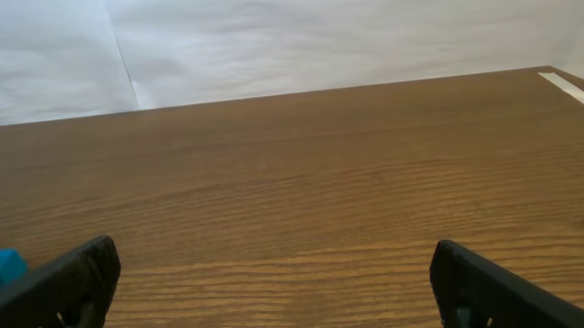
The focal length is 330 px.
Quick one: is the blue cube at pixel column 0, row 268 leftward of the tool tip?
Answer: yes
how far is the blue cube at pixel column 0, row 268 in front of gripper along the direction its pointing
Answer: 13.6 cm along the approach axis.
